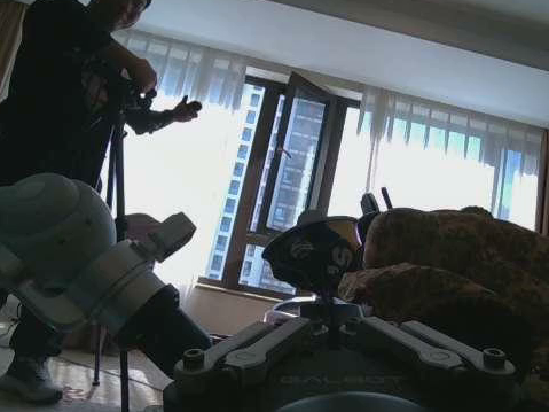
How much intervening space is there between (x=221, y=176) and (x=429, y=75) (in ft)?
5.807

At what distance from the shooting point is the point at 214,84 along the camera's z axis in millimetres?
3733

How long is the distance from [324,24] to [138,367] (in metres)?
2.365

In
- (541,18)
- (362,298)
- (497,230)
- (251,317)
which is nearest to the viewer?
(362,298)

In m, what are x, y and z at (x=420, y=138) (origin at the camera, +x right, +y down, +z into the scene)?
(1.225, -0.570, 3.697)

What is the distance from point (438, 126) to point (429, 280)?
3.094 m

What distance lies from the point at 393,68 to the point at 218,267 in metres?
2.036

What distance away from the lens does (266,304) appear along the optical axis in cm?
349.3

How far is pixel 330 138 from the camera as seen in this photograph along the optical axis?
378.3cm

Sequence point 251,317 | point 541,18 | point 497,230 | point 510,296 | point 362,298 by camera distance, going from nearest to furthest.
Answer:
point 362,298, point 510,296, point 497,230, point 541,18, point 251,317

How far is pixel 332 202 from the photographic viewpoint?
3.670 m

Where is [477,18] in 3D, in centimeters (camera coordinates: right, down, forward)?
(132.7, -122.5, 283.7)

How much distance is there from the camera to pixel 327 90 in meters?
3.838

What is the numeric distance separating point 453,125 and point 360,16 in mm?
1437

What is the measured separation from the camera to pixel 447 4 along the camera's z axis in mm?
2788

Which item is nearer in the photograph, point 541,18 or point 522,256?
point 522,256

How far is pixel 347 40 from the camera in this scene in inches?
121.14

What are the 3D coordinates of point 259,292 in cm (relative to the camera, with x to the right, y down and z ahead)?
(-11.2, 67.9, 356.0)

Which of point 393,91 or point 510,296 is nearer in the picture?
point 510,296

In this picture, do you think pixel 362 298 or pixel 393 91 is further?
pixel 393 91

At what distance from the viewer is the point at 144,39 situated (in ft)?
12.390

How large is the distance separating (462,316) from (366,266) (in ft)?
2.294

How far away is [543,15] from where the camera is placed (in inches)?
105.39
